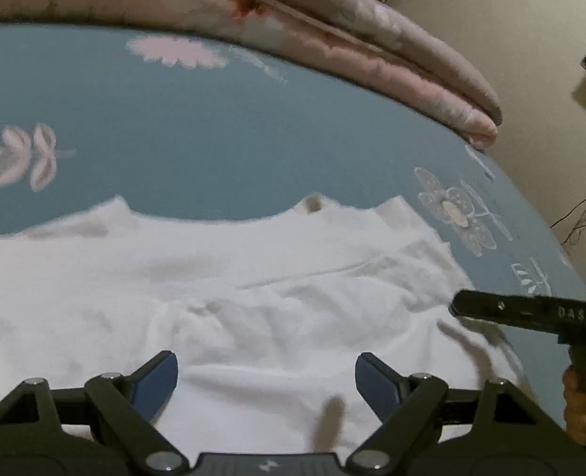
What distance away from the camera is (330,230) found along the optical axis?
26.4cm

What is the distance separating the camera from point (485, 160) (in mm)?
951

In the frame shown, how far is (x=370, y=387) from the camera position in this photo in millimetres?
124

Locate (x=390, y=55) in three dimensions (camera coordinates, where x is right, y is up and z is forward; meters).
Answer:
(0.221, 0.410, 0.694)

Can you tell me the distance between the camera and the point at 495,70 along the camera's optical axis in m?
1.48

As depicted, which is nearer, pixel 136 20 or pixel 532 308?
pixel 532 308

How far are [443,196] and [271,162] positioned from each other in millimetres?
306

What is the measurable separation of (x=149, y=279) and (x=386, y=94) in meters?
0.74

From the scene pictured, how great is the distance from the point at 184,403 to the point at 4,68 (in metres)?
0.38

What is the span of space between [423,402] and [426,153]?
0.60 meters

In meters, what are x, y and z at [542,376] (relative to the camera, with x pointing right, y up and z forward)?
(0.318, -0.160, 0.334)

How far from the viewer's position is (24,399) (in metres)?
0.06

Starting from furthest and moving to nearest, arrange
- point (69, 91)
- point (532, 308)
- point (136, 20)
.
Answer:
point (136, 20)
point (69, 91)
point (532, 308)

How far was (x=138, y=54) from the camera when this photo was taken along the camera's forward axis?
0.37 meters

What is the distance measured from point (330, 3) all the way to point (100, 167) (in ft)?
1.80

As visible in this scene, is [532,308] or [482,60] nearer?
[532,308]

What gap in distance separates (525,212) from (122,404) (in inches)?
38.71

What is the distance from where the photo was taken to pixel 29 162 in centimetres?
19.4

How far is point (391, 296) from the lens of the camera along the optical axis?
0.799 ft

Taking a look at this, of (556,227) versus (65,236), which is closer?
(65,236)

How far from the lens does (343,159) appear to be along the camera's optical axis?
0.41m

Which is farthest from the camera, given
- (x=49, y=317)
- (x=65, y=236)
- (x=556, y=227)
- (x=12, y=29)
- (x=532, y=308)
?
(x=556, y=227)

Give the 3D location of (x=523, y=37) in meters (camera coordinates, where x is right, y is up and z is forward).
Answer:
(1.203, 1.070, 1.311)
